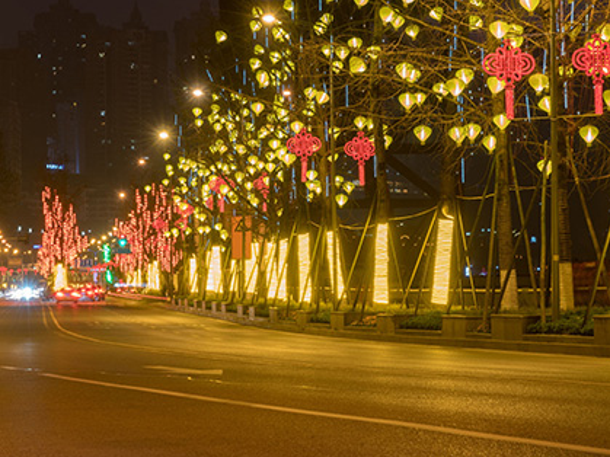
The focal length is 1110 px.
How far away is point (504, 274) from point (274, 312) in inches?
545

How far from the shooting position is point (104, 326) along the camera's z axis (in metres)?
38.7

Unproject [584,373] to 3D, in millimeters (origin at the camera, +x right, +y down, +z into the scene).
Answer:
(3687, 1914, 14473)

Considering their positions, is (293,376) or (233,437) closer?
(233,437)

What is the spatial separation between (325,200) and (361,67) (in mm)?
11985

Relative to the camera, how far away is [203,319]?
48.3 m

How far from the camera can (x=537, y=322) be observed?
22829mm

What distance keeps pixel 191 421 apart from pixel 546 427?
10.5 feet

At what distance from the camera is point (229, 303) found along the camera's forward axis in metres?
52.4

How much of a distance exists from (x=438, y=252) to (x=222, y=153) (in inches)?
779

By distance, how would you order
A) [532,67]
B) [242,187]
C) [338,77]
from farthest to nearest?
[242,187], [338,77], [532,67]

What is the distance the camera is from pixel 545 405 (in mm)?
10527

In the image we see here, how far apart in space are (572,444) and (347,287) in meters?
26.4

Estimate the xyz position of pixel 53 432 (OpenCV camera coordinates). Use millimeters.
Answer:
(-2133, 1735, 9582)

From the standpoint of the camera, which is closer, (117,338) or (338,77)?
(117,338)

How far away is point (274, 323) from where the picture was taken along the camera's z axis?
37881mm

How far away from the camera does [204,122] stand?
51.9 m

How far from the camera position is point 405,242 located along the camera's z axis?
208 feet

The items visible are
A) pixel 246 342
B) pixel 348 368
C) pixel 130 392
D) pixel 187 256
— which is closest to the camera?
pixel 130 392

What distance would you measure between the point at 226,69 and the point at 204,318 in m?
11.3

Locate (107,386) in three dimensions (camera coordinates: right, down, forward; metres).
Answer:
(-2.41, 1.92, 13.71)

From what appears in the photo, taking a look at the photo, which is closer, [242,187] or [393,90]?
[393,90]

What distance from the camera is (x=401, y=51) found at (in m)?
23.7
